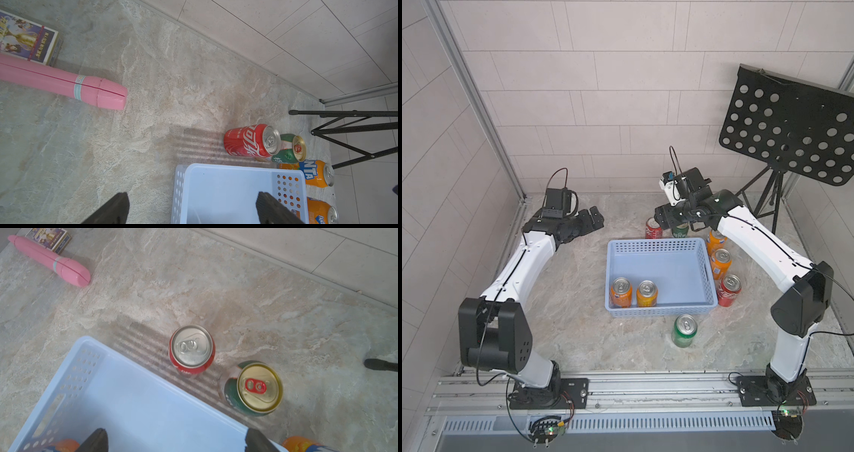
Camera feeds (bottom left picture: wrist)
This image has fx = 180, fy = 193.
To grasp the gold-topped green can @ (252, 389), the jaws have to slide right.
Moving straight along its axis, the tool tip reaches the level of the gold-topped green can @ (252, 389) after 10.6 centimeters.
